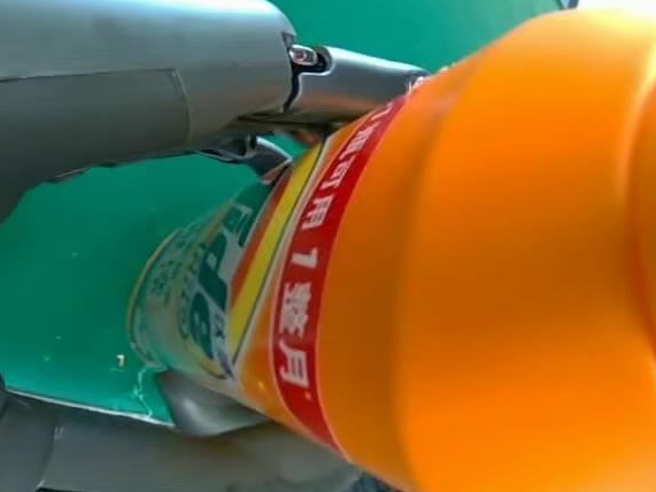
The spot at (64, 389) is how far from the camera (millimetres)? 239
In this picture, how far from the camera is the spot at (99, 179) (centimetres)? 24.4
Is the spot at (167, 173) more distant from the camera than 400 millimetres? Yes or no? no
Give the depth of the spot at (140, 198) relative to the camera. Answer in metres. 0.258
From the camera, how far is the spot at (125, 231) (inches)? 10.0
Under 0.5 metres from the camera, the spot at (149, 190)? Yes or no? yes
